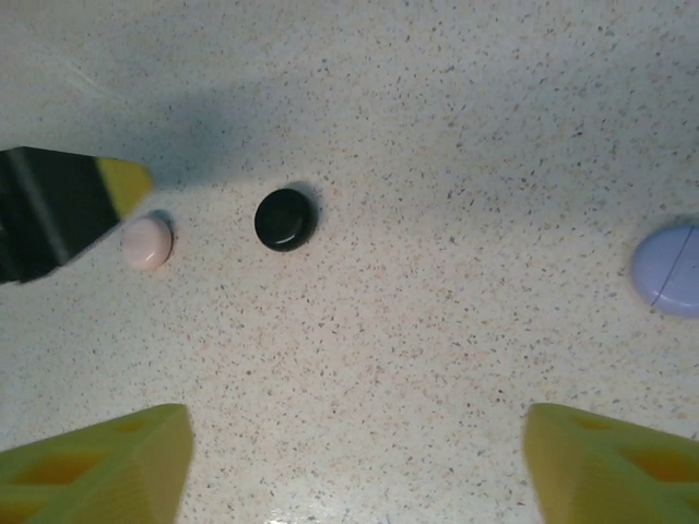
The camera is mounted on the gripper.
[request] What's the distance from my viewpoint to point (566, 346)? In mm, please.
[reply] 248 mm
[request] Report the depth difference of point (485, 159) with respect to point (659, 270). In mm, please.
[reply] 67 mm
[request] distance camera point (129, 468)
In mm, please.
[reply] 70 mm
